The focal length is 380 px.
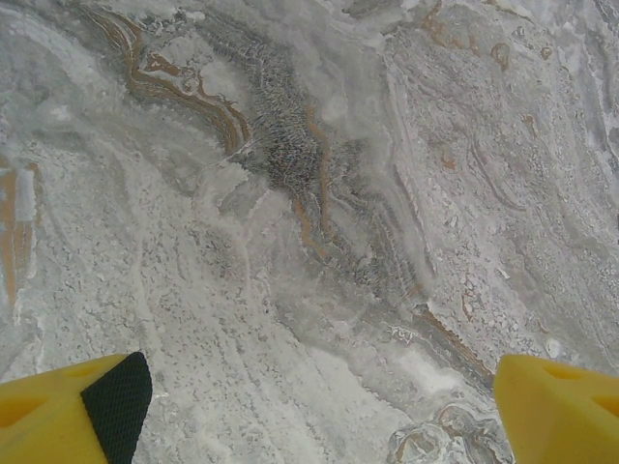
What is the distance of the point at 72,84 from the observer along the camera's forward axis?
0.486 feet

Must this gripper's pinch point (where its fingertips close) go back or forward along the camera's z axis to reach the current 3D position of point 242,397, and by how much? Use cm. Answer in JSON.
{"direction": "forward", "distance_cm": 6.6}

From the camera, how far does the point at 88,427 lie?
7.1 cm

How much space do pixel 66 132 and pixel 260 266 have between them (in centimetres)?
9.3

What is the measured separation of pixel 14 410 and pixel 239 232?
102mm

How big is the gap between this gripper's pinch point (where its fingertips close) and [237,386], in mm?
80

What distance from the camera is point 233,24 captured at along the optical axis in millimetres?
169

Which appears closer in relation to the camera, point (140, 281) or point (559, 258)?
point (140, 281)

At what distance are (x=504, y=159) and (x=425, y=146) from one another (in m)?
0.051

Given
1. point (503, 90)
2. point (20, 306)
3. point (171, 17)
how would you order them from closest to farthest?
point (20, 306) < point (171, 17) < point (503, 90)

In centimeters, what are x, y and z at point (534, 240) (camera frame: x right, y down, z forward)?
(12.4, 0.4, 21.2)

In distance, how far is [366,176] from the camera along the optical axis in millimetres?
183

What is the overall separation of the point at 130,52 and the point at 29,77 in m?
0.038

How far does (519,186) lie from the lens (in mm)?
211

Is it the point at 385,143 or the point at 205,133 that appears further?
the point at 385,143

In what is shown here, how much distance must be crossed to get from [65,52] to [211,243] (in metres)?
0.094

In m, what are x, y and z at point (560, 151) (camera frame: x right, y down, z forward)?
(0.145, -0.048, 0.222)

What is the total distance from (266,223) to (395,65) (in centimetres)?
10.5

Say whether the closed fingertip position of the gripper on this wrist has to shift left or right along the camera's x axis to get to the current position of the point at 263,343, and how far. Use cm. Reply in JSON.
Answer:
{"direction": "left", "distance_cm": 2.3}

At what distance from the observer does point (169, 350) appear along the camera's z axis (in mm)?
152

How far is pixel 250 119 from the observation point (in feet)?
0.552

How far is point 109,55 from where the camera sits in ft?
0.501

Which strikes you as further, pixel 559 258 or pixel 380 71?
pixel 559 258

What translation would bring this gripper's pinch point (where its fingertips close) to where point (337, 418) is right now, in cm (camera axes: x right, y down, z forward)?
(0.9, 4.9, 7.8)

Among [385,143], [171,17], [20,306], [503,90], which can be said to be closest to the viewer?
[20,306]

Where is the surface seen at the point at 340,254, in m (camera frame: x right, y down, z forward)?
(0.012, 0.010, 0.177)

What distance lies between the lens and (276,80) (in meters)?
0.173
